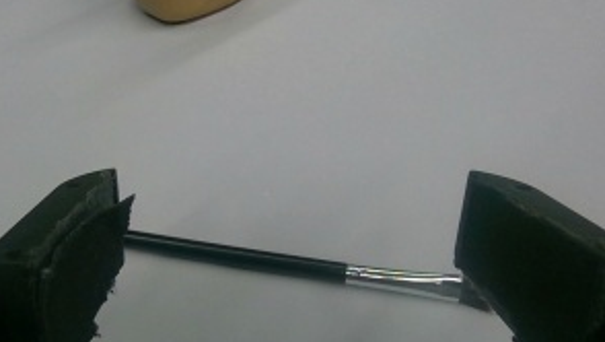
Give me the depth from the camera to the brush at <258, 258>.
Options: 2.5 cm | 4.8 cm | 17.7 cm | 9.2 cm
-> 17.7 cm
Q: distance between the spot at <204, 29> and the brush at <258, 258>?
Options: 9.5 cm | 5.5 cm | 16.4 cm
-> 16.4 cm
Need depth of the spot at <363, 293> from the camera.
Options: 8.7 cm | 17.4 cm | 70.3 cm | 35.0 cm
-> 17.4 cm
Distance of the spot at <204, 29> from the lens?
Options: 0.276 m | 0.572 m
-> 0.276 m
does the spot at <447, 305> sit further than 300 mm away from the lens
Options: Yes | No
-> No
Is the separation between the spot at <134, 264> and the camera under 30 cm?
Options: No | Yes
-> Yes
